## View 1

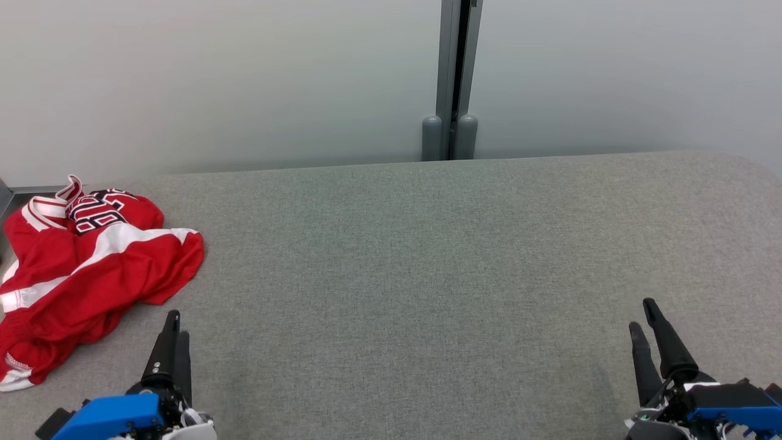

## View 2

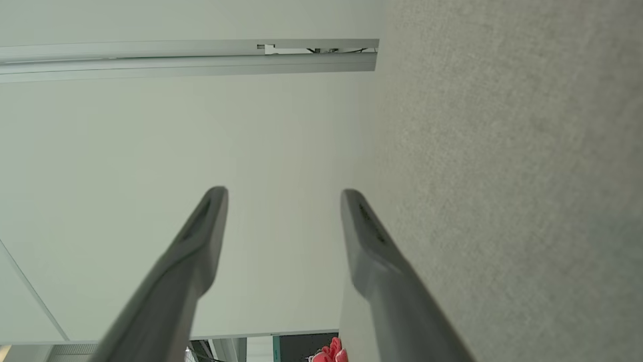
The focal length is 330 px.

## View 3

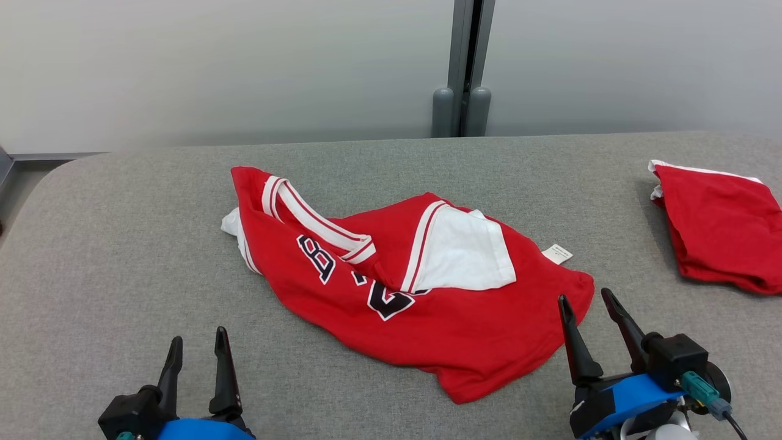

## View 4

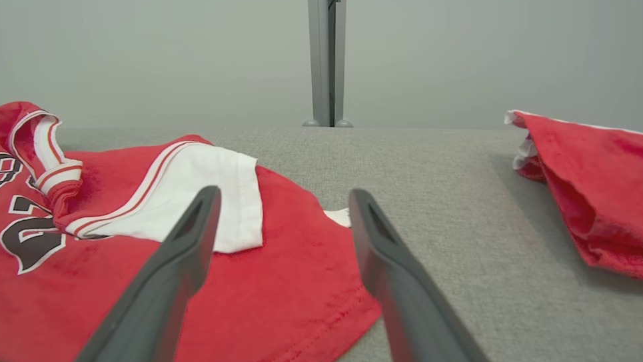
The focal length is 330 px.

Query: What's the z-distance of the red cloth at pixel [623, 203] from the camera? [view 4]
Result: About 199 mm.
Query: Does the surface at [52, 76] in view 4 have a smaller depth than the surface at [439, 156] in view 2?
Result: No.
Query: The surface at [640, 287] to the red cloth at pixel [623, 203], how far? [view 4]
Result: About 48 mm.
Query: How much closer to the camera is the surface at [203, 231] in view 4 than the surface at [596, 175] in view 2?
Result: 34 mm.
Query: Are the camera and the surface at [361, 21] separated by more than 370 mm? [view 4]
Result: Yes.
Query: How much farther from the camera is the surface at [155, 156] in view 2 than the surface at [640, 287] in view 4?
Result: 528 mm.
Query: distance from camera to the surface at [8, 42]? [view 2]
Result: About 544 mm.
